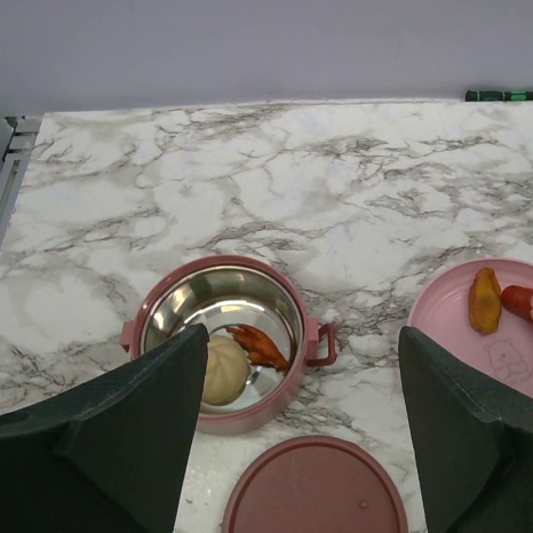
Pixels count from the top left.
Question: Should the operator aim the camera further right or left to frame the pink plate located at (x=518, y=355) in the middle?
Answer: right

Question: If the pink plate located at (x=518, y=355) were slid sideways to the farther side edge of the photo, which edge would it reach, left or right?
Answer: left

